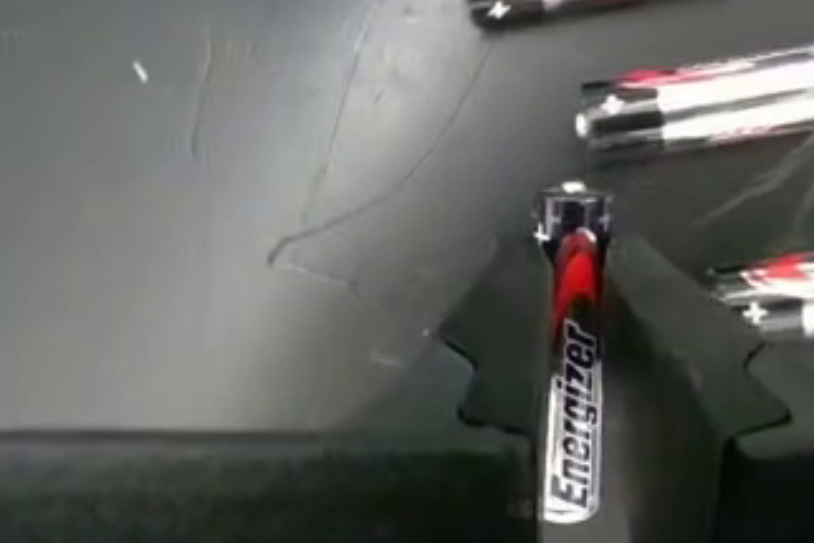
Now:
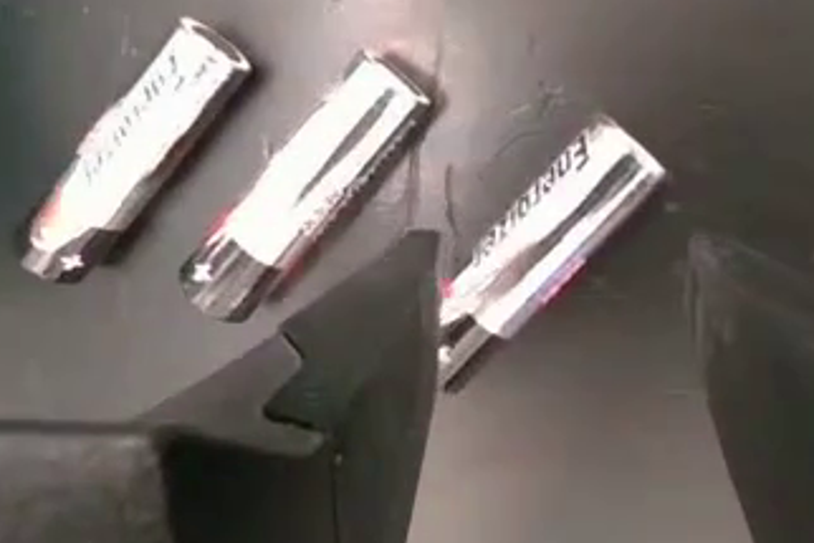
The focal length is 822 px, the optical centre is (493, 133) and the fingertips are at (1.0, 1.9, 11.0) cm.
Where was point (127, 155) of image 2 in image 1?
out of view
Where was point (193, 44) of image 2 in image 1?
out of view
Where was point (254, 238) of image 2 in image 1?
[673, 116]
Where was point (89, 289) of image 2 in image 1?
[473, 37]
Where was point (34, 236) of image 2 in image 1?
out of view
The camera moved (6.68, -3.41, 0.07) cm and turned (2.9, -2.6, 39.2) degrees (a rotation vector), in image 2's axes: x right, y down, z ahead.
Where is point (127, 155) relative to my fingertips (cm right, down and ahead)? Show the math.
Match in image 1: out of view, so can't triangulate
Depth ≈ 13.6 cm
Right of the camera = (x - centre x) · depth / focal length = (127 - 493) · 13.6 / 822 = -6.1 cm
Down from the camera = (y - centre y) · depth / focal length = (155 - 133) · 13.6 / 822 = 0.4 cm
From the fingertips = (right, down, depth) - fingertips = (-6.1, 0.4, 13.6) - (1.0, 1.9, 11.0) = (-7.1, -1.5, 2.6) cm
Between the fingers? no
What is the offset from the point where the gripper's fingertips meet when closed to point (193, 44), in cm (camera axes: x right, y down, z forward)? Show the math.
Match in image 1: out of view, so can't triangulate
Depth ≈ 13.5 cm
Right of the camera = (x - centre x) · depth / focal length = (193 - 493) · 13.5 / 822 = -4.9 cm
Down from the camera = (y - centre y) · depth / focal length = (44 - 133) · 13.5 / 822 = -1.5 cm
From the fingertips = (right, down, depth) - fingertips = (-4.9, -1.5, 13.5) - (1.0, 1.9, 11.0) = (-5.9, -3.4, 2.5) cm
Between the fingers? no
